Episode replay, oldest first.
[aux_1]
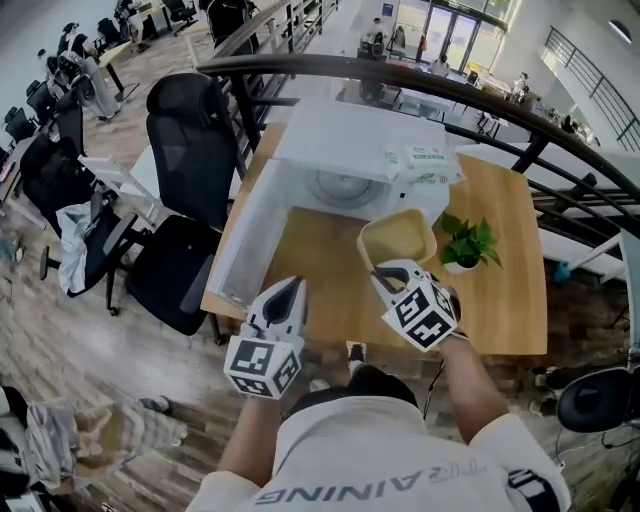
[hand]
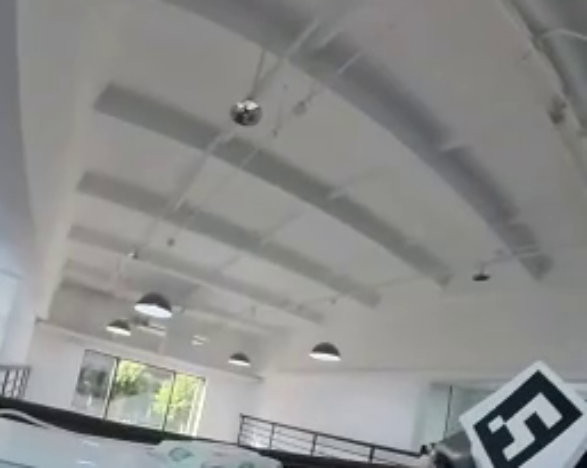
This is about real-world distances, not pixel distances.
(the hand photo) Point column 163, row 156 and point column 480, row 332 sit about 5.4 meters from each other.
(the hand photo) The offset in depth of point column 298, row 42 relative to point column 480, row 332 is -3.5 meters.
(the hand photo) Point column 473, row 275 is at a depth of 5.3 meters.
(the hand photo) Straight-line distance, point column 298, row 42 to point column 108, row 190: 3.4 meters.
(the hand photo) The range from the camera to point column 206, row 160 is 4.0 meters.
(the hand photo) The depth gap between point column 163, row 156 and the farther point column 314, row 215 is 0.8 meters.
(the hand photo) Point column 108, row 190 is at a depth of 4.4 meters.
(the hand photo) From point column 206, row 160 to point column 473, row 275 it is 4.1 meters.
